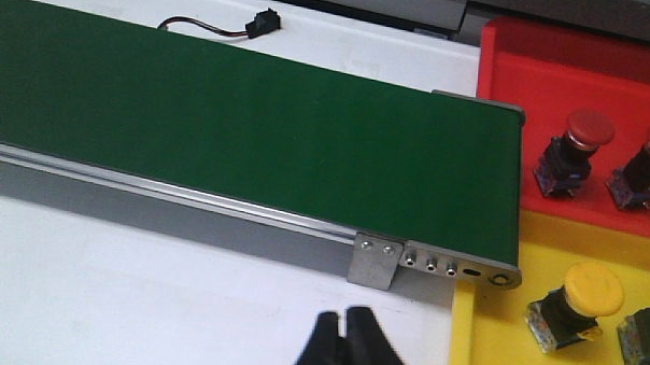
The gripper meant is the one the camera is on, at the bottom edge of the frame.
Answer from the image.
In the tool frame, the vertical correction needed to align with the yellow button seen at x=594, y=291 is 9.7 centimeters down.
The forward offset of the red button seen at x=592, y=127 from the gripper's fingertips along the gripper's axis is 31.8 centimeters.
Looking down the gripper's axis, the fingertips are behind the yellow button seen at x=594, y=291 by 19.9 centimeters.
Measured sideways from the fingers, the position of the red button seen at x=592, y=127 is 19.2 centimeters right.
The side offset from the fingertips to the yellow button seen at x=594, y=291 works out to 15.5 centimeters right.
